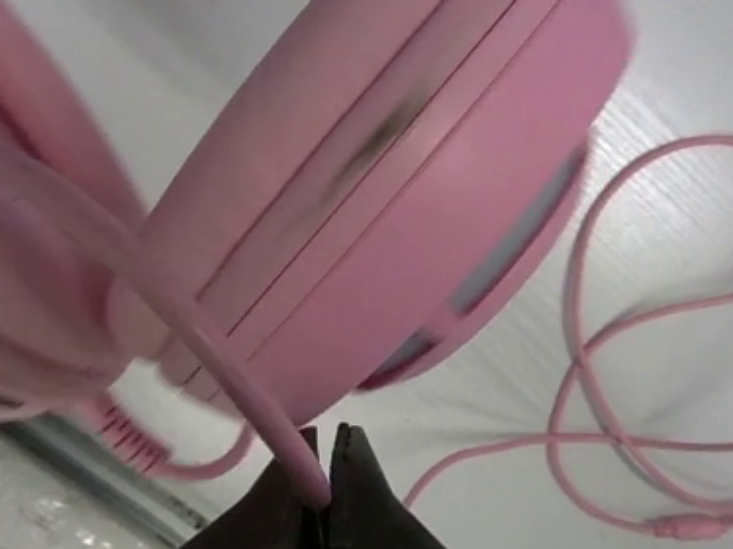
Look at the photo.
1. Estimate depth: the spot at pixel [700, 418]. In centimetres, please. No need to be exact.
39
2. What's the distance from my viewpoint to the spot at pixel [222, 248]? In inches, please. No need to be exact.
4
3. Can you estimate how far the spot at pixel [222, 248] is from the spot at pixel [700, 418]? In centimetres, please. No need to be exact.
35
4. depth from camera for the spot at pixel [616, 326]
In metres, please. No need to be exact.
0.38
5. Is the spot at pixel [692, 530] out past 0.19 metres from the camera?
Yes.
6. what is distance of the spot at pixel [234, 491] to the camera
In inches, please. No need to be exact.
15
